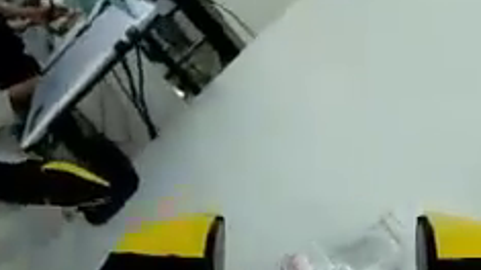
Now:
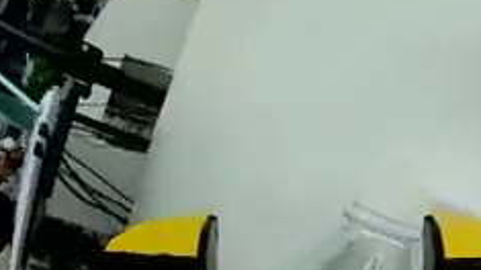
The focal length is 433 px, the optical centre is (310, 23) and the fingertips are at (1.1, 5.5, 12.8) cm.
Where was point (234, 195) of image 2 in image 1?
[259, 168]
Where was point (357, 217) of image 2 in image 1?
[387, 224]
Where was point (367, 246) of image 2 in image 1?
[376, 245]
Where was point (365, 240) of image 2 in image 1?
[377, 240]
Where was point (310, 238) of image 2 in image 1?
[322, 230]
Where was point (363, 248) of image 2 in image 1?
[373, 246]
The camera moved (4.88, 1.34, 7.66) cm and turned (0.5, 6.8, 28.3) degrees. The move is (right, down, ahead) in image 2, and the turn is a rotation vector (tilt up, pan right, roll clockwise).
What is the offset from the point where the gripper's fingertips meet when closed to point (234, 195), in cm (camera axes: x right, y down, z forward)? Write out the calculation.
Same point in image 1: (259, 168)
Lens distortion: too large to triangulate
Estimated depth ~ 31.2 cm
Right of the camera ~ -5.9 cm
Down from the camera ~ 13.3 cm
From the fingertips = (right, down, depth) - fingertips = (-5.9, 13.3, 31.2) - (1.1, 5.5, 12.8) = (-7.0, 7.8, 18.4) cm
Between the fingers? no
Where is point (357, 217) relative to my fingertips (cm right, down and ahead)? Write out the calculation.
Same point in image 1: (387, 224)
Lens distortion: too large to triangulate
Estimated depth ~ 15.5 cm
Right of the camera ~ 1.8 cm
Down from the camera ~ 7.6 cm
From the fingertips = (right, down, depth) - fingertips = (1.8, 7.6, 15.5) - (1.1, 5.5, 12.8) = (0.7, 2.1, 2.7) cm
Between the fingers? no
